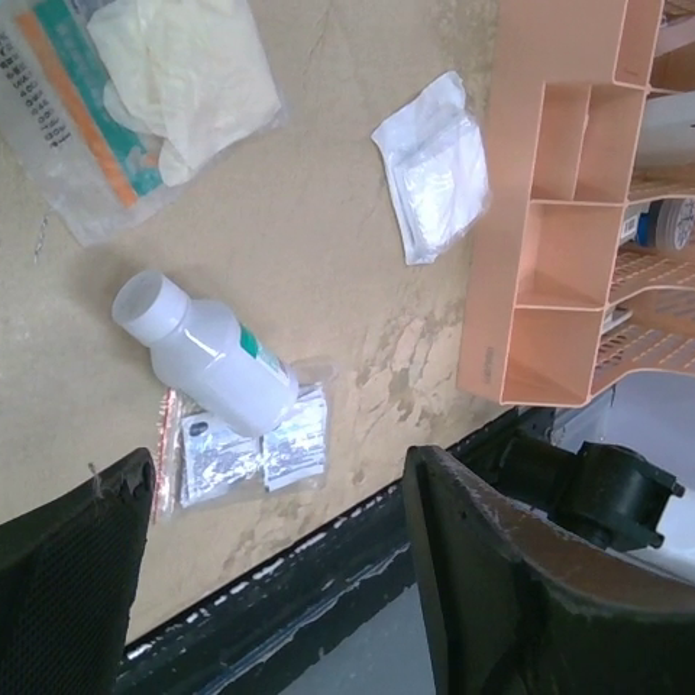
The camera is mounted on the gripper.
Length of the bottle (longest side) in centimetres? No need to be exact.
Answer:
10 centimetres
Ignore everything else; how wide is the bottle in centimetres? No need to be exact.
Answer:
4 centimetres
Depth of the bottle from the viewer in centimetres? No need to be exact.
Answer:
28 centimetres
